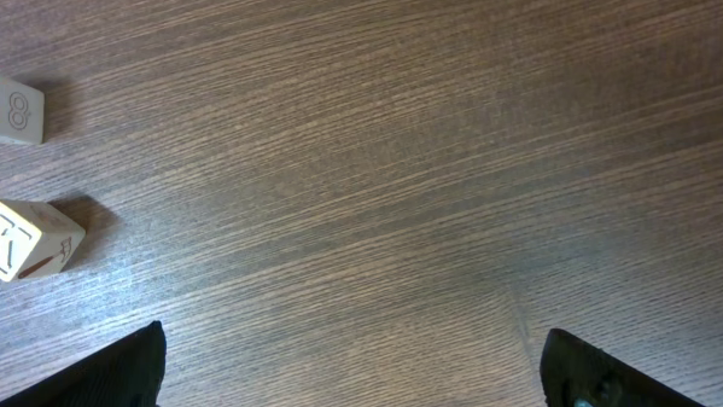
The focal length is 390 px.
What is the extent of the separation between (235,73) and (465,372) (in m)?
0.206

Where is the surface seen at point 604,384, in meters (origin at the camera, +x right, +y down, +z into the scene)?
(0.045, 0.034, 0.073)

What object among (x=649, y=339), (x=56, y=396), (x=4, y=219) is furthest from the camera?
(x=649, y=339)

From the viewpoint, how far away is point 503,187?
0.215 metres

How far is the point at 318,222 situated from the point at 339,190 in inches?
0.84

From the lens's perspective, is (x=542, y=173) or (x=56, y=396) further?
(x=542, y=173)

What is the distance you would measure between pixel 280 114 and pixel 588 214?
0.177 meters

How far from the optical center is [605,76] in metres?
0.220

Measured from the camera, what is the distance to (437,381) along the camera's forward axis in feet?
0.681

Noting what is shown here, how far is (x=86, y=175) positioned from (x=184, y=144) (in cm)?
5.8

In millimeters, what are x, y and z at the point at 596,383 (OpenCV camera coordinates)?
(45, 34, 75)

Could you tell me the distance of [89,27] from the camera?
0.723 ft

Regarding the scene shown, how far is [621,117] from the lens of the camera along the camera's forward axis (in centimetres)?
21.8

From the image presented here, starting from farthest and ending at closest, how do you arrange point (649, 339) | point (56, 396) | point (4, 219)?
1. point (649, 339)
2. point (4, 219)
3. point (56, 396)

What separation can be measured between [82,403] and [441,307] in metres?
0.172

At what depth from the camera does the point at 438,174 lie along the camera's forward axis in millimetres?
215

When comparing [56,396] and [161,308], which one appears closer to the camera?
[56,396]

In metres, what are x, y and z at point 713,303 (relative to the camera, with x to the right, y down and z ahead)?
(0.188, 0.053, 0.211)

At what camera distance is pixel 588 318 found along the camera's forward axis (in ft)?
0.689

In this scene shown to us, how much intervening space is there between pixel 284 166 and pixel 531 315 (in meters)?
0.156

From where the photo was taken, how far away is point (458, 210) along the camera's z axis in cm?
21.4

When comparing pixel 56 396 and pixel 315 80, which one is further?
pixel 315 80

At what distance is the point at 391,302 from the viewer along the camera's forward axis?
210mm
